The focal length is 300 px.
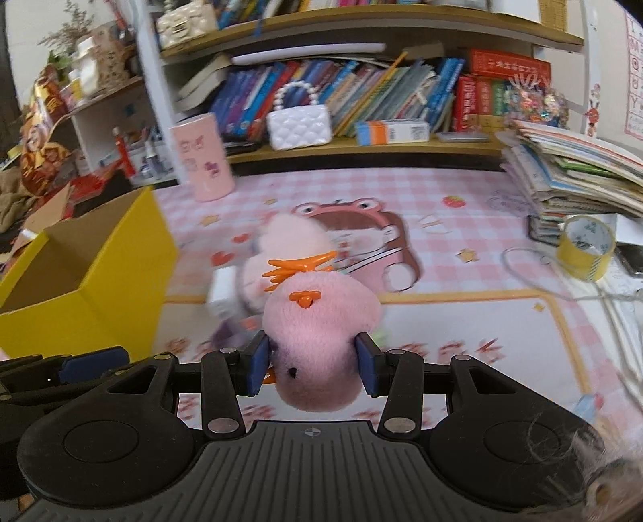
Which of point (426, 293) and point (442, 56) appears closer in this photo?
point (426, 293)

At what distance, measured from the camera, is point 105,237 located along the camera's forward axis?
14.97 inches

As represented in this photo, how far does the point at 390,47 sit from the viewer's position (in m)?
0.510

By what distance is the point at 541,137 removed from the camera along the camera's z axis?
32.1 cm

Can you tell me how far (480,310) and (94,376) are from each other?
33.5 centimetres

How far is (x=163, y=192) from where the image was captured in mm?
649

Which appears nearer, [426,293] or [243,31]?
[426,293]

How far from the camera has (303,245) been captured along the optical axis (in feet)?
0.928

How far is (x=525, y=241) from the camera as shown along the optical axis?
1.097ft

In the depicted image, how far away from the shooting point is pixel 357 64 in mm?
510

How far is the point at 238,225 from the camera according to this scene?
1.510 feet

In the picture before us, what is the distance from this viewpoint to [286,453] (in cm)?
4.9

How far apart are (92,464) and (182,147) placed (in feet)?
1.806

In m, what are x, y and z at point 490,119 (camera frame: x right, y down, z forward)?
(0.428, -0.352, 0.560)

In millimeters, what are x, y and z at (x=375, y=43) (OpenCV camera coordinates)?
(129, -449, 469)

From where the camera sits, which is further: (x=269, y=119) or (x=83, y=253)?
(x=269, y=119)

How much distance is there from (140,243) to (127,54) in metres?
0.620

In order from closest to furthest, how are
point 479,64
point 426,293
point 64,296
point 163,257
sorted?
1. point 64,296
2. point 426,293
3. point 163,257
4. point 479,64

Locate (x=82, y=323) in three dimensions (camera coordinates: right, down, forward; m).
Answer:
(-0.207, 0.051, 0.210)

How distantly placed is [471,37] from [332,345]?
78.5 centimetres

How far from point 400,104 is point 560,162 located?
0.359 metres

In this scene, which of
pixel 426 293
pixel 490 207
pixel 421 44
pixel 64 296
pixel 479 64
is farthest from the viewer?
pixel 421 44

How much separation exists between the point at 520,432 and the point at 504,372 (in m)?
0.212
